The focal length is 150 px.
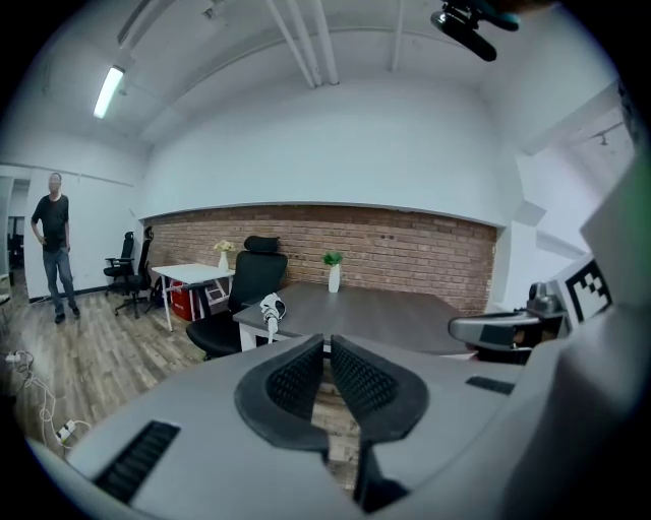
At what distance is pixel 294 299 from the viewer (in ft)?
2.888

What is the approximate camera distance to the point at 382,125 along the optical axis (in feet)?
3.340

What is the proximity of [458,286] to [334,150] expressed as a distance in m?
1.609

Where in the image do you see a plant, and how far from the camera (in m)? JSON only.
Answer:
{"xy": [332, 274], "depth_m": 1.085}

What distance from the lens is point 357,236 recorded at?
1266mm

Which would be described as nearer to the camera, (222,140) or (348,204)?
(348,204)

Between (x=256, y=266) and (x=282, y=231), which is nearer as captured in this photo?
(x=256, y=266)

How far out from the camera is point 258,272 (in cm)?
125.5

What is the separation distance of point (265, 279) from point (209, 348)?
65.9 centimetres

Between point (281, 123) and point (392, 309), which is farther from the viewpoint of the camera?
point (281, 123)

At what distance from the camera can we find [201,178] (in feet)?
4.666

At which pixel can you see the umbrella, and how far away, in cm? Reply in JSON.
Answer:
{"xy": [272, 308], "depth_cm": 59.2}

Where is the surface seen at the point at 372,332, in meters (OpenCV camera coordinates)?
(0.195, 0.297, 0.570)

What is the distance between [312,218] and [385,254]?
693 mm

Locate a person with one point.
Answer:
(54, 243)

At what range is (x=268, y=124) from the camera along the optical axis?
122.3 cm

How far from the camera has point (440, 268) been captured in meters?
1.143

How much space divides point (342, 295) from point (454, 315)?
0.722 meters

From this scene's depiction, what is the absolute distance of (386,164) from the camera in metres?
1.051

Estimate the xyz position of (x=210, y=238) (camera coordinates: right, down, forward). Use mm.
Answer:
(-1374, -253, 1597)
